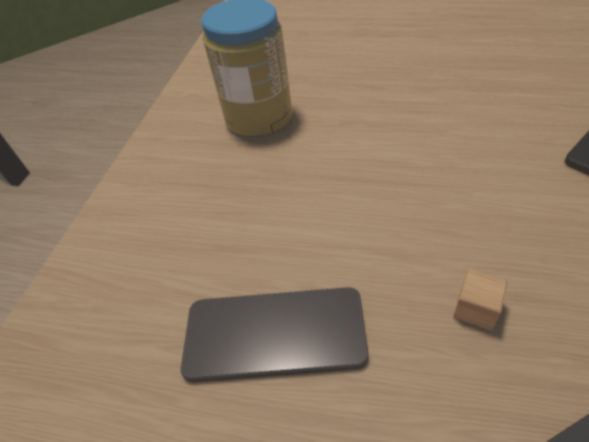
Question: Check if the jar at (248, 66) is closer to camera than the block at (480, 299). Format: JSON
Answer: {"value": false}

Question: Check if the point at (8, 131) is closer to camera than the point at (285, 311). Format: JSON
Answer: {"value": false}

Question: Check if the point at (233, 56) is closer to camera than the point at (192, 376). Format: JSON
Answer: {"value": false}

